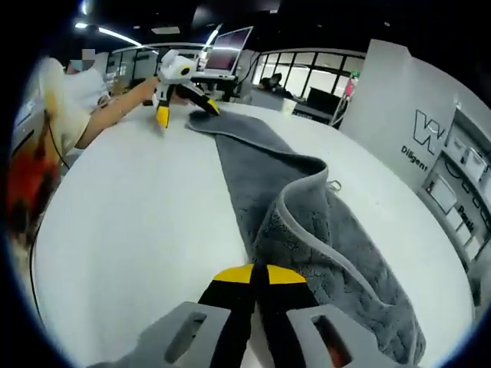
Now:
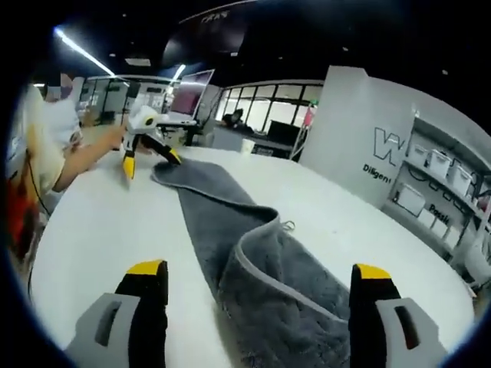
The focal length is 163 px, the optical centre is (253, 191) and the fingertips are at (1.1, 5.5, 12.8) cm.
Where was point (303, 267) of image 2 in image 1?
[350, 233]
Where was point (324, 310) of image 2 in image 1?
[370, 286]
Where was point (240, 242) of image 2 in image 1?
[283, 194]
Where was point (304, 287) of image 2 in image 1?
[352, 255]
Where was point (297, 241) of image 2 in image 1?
[344, 204]
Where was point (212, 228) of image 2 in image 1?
[252, 175]
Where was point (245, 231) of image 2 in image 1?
[289, 181]
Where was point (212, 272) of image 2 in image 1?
[250, 224]
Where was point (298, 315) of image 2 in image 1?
[343, 287]
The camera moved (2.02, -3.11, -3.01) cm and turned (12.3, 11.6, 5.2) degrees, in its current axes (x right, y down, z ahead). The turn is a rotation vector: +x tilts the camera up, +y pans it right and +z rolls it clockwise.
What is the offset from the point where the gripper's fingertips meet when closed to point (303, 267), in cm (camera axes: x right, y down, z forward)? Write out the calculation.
Same point in image 1: (350, 233)
Lens distortion: too large to triangulate
Estimated depth ~ 22.0 cm
Right of the camera ~ 7.5 cm
Down from the camera ~ 11.7 cm
Offset = (right, down, depth) - fingertips = (7.5, 11.7, 22.0) - (1.1, 5.5, 12.8) = (6.4, 6.2, 9.2) cm
Is that point where the fingertips would close? no
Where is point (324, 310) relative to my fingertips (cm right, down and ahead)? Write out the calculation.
Same point in image 1: (370, 286)
Lens distortion: too large to triangulate
Estimated depth ~ 14.9 cm
Right of the camera ~ 8.9 cm
Down from the camera ~ 15.0 cm
Offset = (right, down, depth) - fingertips = (8.9, 15.0, 14.9) - (1.1, 5.5, 12.8) = (7.8, 9.5, 2.1) cm
Is that point where the fingertips would close? no
